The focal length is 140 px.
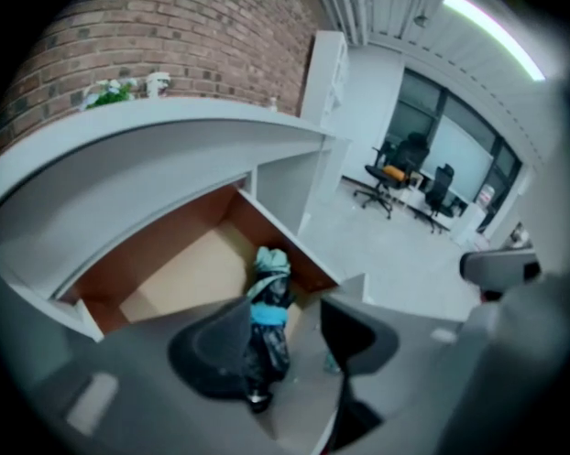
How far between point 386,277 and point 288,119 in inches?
47.20

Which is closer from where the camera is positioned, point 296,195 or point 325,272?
point 325,272

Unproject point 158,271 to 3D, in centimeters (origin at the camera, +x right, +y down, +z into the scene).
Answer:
(-21.0, 7.3, 17.6)

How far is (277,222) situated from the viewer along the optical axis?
24.9cm

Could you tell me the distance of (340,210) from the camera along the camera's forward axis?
148.3 centimetres

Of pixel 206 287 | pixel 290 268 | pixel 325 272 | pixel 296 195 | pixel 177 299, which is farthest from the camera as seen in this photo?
pixel 296 195

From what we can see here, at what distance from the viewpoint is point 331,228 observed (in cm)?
120.4

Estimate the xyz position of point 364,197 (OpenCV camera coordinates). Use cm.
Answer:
(121.7, -46.8, 193.7)

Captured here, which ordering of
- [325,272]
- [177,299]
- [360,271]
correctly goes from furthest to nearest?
[360,271] > [325,272] > [177,299]

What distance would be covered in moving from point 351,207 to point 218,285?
5.555 ft

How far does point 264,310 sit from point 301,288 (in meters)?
0.143

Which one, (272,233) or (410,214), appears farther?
(410,214)

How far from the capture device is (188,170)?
0.361 feet

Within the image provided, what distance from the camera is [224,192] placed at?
200 millimetres

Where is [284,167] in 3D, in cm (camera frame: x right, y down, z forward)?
(-0.2, -31.9, 70.5)

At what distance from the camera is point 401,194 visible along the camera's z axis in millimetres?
1985

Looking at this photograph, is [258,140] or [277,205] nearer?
[258,140]

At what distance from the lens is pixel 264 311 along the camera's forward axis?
0.622 feet

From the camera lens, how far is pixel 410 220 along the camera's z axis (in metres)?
1.765

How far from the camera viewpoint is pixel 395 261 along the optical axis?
103.9 centimetres

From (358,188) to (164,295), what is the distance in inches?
103.87

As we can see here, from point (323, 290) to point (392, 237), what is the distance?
1.497 meters

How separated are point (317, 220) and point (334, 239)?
10.00 inches
